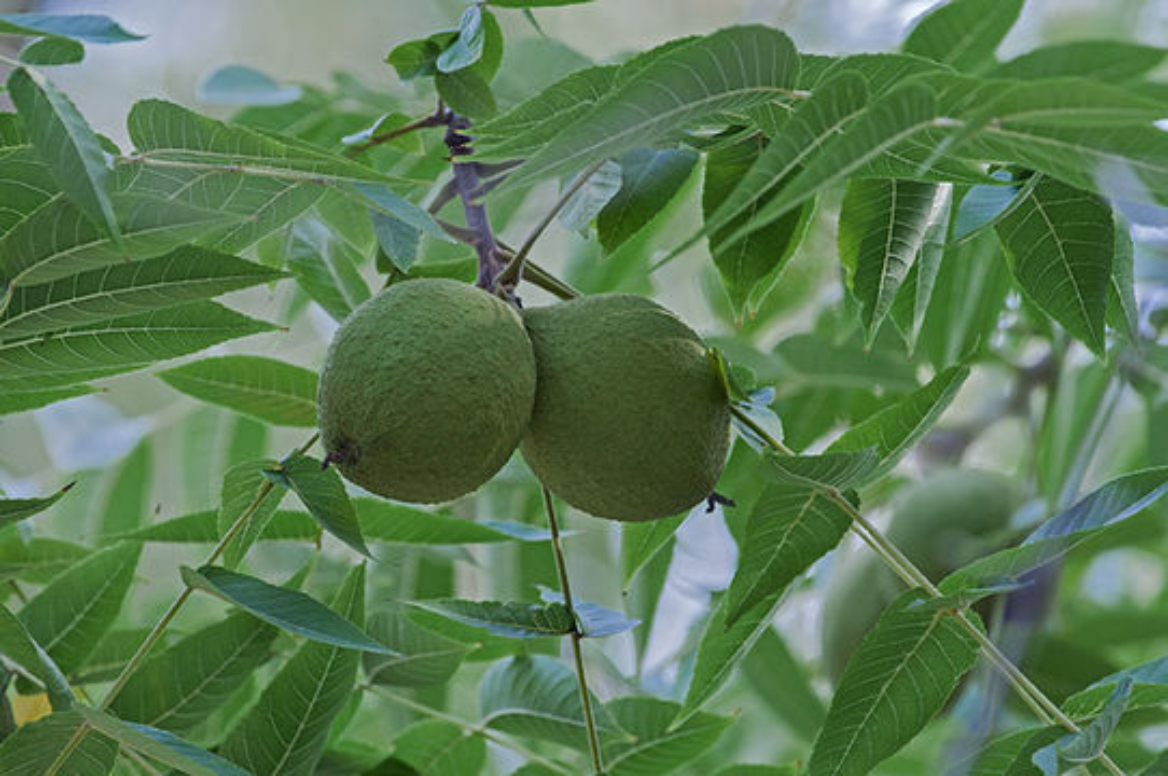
[request] Camera distance of point (419, 380), in mm? Just the number.
[reply] 504
[request] What depth does the camera see the pair of walnuts at, in mm? Just the number.
[reply] 521
[request] How far does the camera sit from the green walnut fruit at (623, 408), in mm? Just the number.
[reply] 519
[request] So how far away from us is the dark green leaf at (283, 608) in this picture, in mm? Just the number.
[reply] 505
[request] How far apart are the sunlit leaf at (1063, 255) and the drooping leaf at (673, 98) in real space, point to point, in mm? Just the number.
[reply] 123
